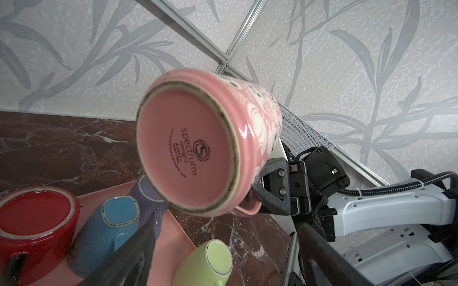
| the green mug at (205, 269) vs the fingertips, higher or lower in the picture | lower |
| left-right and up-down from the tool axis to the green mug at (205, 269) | 0.034 metres to the left, 0.201 metres down |
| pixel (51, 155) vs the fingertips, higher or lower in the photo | higher |
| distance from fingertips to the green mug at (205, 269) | 0.221 metres |
